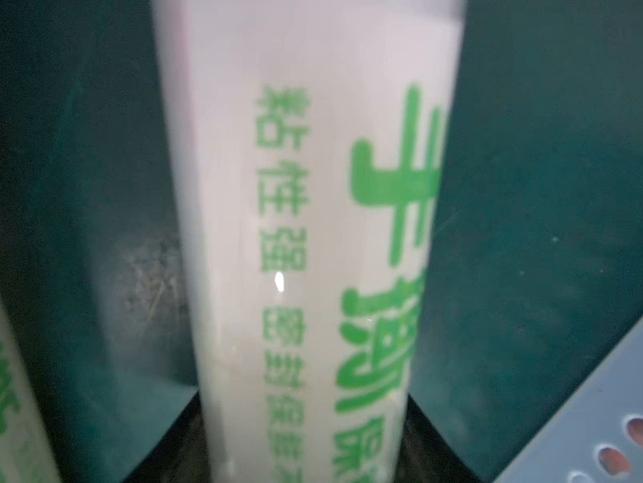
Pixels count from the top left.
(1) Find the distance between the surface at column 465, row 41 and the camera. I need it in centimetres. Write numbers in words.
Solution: seven centimetres
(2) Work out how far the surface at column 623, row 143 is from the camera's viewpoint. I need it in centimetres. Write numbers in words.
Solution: nine centimetres
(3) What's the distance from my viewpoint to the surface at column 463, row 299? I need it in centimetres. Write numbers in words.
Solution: ten centimetres
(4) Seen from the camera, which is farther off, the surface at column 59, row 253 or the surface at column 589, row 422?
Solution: the surface at column 589, row 422
